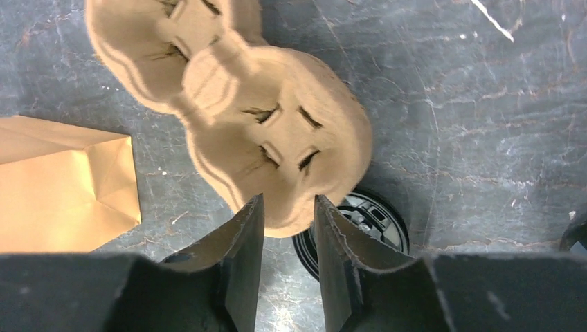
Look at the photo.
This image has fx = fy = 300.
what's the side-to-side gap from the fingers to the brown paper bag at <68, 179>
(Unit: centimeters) Left: 20.5 cm
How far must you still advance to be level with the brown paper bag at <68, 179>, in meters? Around 0.082 m
